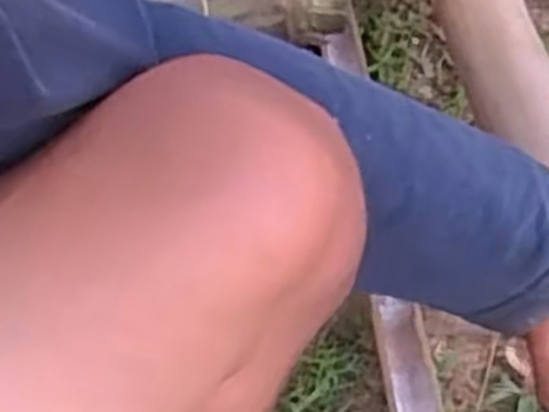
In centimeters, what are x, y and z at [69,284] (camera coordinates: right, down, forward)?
(-7.4, 2.9, 34.8)

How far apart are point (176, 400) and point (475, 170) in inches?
7.98

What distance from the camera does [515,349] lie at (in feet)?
2.527

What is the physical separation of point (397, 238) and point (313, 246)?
0.167 metres

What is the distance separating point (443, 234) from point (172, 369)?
189mm

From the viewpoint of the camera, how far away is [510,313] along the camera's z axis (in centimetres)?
51.6

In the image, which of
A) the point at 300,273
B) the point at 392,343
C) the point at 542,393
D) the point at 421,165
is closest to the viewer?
the point at 300,273

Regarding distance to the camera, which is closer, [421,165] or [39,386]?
[39,386]

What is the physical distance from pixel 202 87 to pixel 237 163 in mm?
42

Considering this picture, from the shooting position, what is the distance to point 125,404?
36.7 cm

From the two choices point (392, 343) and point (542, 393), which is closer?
point (542, 393)

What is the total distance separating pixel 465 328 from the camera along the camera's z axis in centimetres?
79.5

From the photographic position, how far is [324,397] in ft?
2.438

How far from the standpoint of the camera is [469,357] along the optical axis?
30.95 inches

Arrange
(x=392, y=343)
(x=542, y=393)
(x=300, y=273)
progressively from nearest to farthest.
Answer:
1. (x=300, y=273)
2. (x=542, y=393)
3. (x=392, y=343)

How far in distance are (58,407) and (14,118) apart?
114 mm

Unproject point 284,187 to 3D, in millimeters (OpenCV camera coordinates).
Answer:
(3, -6, 325)

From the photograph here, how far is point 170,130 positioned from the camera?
34.3 cm

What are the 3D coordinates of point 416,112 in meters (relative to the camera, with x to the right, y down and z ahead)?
(0.073, -0.047, 0.481)

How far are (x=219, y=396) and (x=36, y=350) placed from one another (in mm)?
75

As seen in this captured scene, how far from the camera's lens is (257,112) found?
0.343 meters

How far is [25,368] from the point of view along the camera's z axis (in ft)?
1.174
